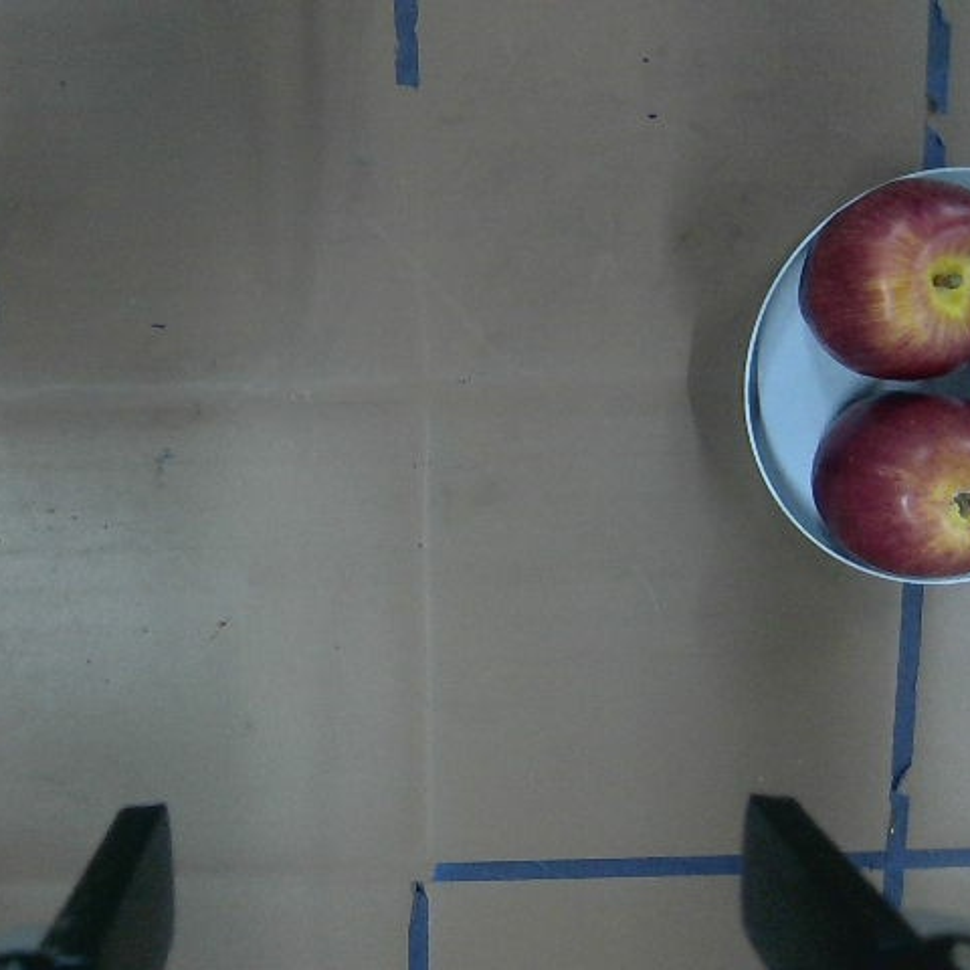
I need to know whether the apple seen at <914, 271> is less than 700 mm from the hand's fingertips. yep
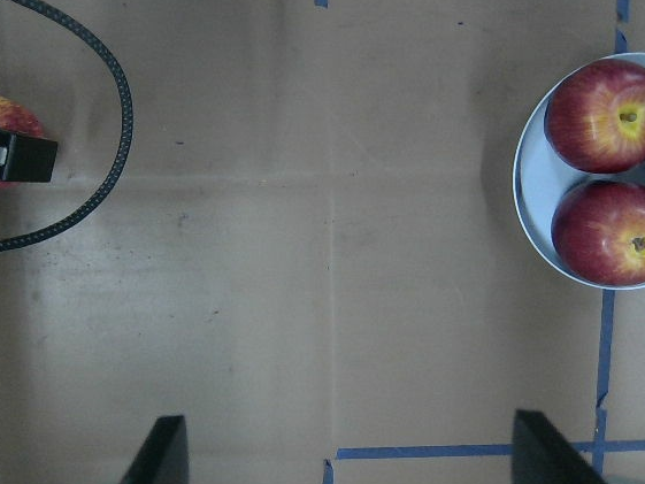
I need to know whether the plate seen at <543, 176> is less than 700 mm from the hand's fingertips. yep
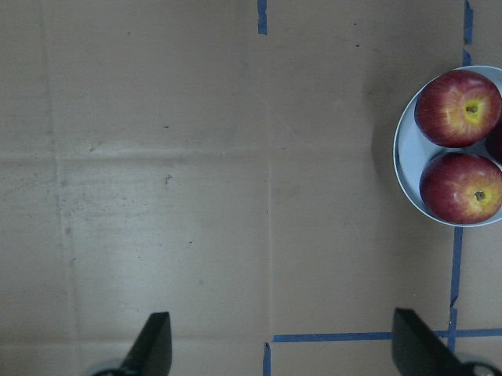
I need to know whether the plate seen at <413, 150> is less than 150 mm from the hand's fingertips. nope
